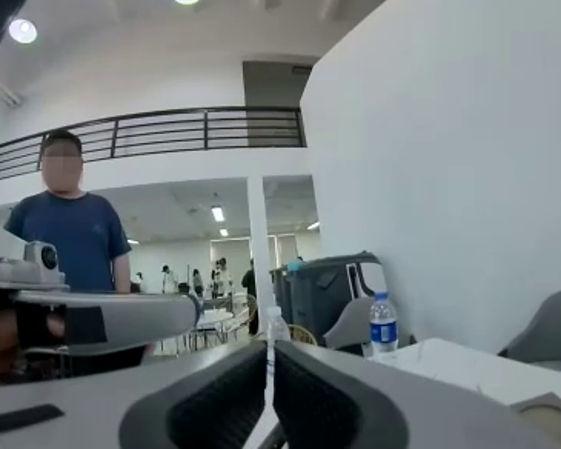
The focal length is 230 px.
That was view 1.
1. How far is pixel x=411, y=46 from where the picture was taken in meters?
1.20 meters.
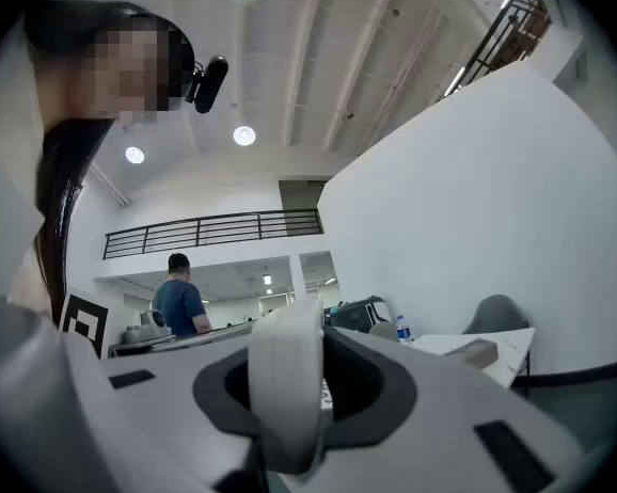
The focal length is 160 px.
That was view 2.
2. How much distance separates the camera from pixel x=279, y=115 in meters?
3.59 meters.
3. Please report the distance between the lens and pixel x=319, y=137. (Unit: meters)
4.44 meters.
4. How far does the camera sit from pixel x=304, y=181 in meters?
5.23 meters.
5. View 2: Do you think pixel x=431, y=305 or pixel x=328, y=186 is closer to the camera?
Pixel x=431, y=305.
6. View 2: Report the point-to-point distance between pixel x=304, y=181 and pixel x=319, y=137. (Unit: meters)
1.51 meters.
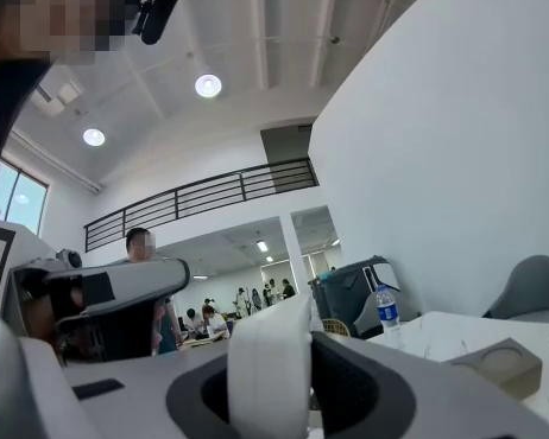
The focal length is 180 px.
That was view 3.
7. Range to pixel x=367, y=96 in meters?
1.44 meters.
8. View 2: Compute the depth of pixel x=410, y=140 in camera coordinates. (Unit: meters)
1.31 meters.
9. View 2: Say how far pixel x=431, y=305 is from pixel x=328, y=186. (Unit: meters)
2.77 meters.
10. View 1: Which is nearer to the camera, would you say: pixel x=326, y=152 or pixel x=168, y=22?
Pixel x=326, y=152.
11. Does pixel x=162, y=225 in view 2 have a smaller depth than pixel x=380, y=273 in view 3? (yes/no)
No.
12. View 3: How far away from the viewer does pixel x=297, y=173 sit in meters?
3.63 meters.
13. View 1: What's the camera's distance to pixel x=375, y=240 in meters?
1.83 meters.
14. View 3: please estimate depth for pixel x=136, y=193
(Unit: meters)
3.77 meters.
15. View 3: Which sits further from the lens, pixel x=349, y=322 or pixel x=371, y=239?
Pixel x=371, y=239.
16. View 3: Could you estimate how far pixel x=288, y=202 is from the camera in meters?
3.23 meters.
